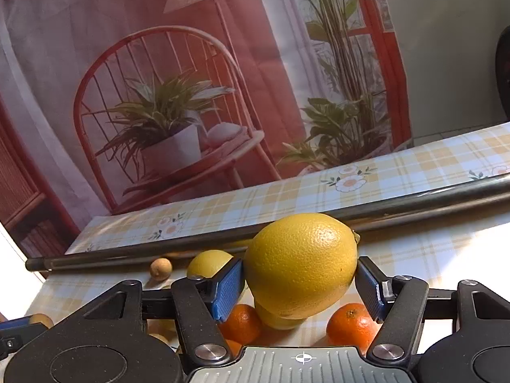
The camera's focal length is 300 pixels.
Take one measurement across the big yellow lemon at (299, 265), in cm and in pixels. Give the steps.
True size ≈ 5.3 cm
Edges: (252, 294), (353, 232)
Size in pixels = sqrt((353 - 252)^2 + (294 - 232)^2) = 119 px
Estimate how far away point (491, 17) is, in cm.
93.9
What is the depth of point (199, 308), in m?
0.08
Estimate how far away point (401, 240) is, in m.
0.27
